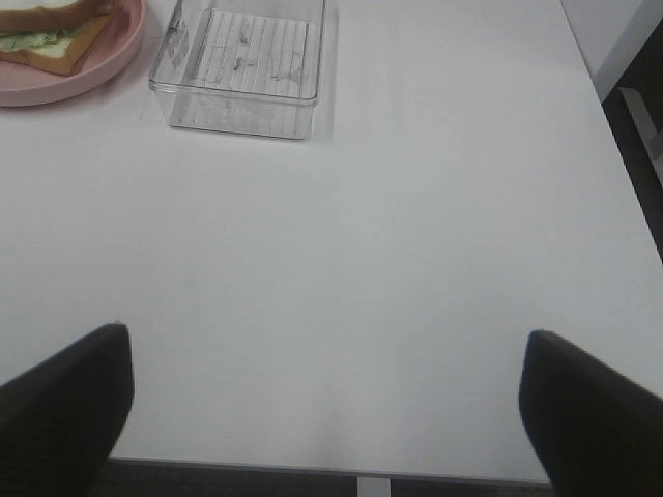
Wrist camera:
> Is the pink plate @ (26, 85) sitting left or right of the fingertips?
Left, I think.
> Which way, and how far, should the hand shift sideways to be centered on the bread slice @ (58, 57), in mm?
Around 220 mm to the left.
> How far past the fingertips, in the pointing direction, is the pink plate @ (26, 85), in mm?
About 359 mm, forward only.
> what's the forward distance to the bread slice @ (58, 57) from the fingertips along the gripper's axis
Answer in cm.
Still 36.2 cm.
